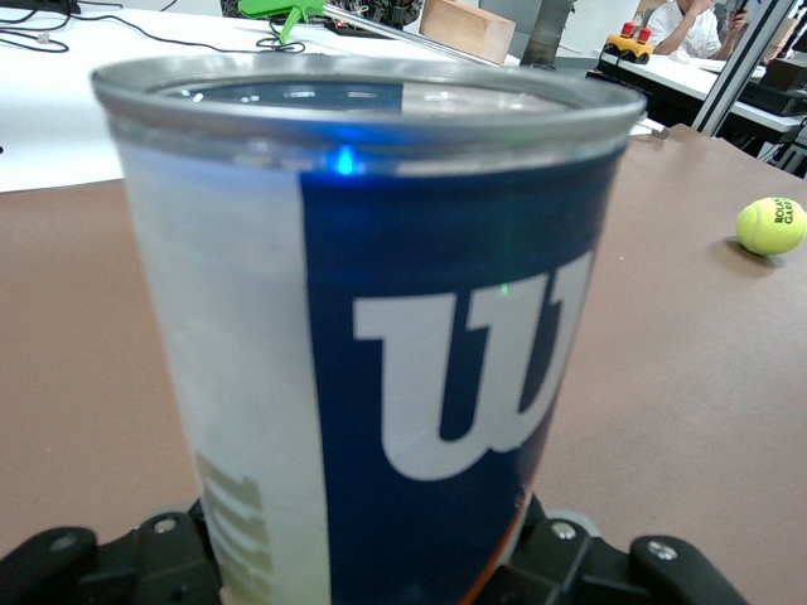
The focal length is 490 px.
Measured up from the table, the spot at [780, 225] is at 0.042 m.
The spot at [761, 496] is 0.000 m above the table.
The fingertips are 0.075 m off the table.
